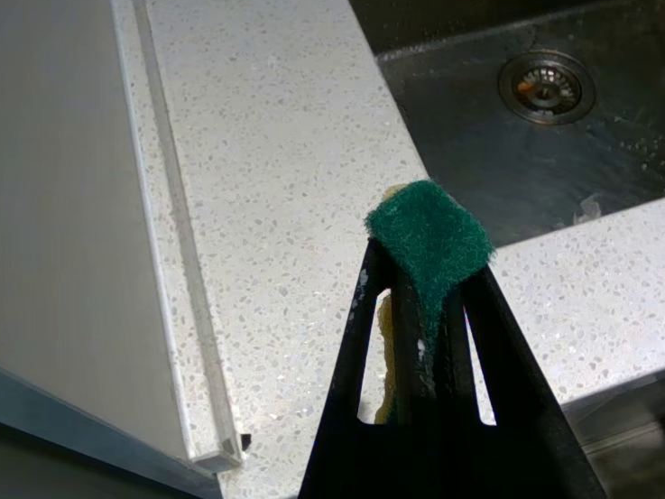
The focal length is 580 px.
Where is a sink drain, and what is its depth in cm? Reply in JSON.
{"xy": [547, 83], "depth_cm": 72.9}
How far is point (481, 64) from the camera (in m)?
0.743
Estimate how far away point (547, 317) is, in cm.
33.9
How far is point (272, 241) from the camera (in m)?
0.349
